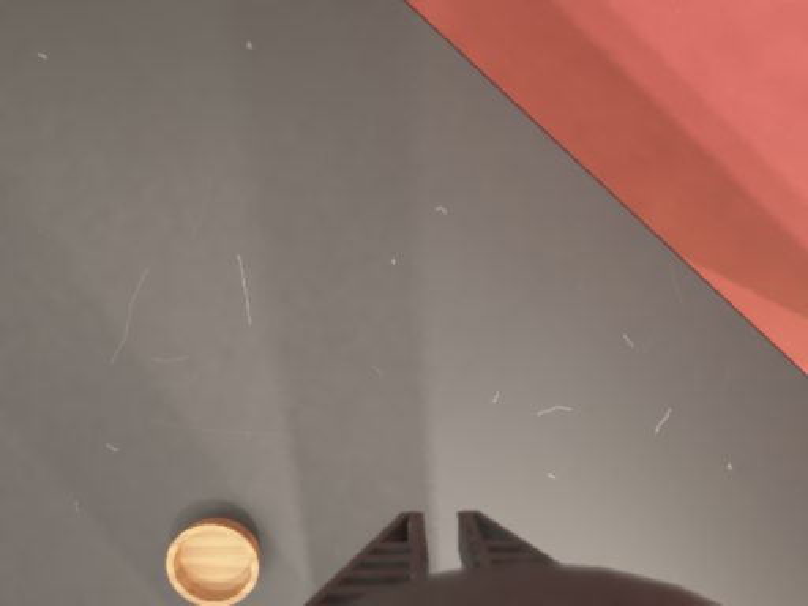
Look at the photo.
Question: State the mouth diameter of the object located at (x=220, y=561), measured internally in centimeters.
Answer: 4.5 cm

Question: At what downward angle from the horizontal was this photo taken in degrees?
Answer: 81°

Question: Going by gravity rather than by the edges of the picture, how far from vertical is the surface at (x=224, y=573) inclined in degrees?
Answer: 90°

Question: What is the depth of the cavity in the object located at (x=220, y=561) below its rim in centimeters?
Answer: 0.7 cm

